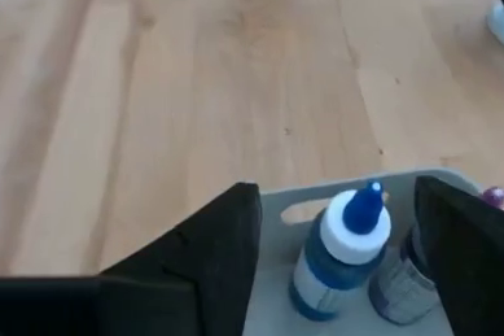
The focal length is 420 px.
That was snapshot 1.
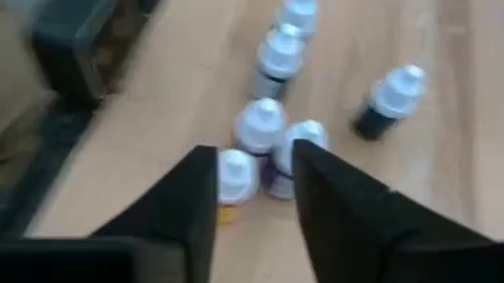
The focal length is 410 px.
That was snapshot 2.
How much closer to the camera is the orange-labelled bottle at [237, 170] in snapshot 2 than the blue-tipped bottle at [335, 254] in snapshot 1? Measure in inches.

1.1 inches

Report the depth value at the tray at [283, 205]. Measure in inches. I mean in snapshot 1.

Approximately 7.9 inches

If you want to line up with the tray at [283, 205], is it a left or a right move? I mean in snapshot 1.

Left

